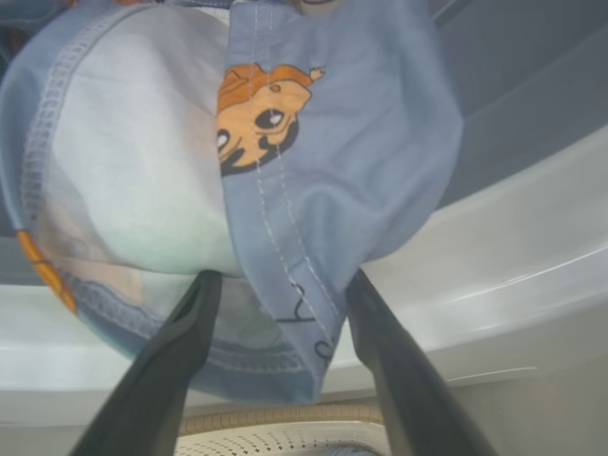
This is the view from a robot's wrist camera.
depth reading for the spot at pixel 313,436 - 9.3in
sensor-to-spot at pixel 531,391 distance - 12.9in
range to the spot at pixel 405,306 - 5.1in
the spot at pixel 592,402 z-depth - 12.5in
the spot at pixel 341,411 depth from viewpoint - 8.5in
the spot at pixel 569,241 distance to camera - 3.9in
